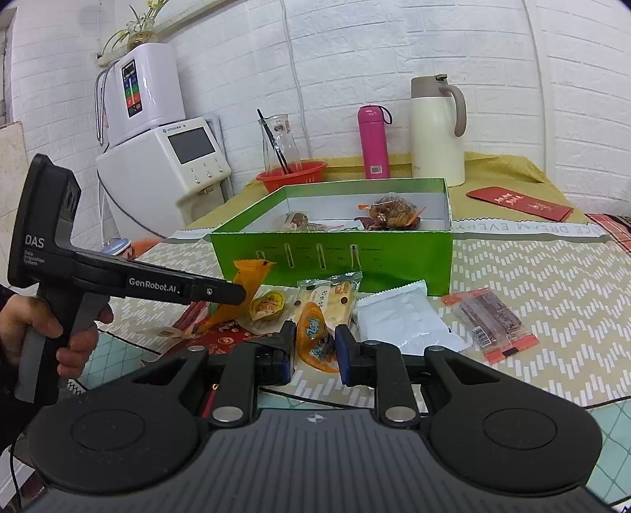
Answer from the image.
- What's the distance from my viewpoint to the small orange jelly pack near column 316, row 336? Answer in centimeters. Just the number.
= 13.4
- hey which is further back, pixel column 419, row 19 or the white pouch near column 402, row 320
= pixel column 419, row 19
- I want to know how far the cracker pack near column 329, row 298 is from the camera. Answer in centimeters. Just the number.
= 27.1
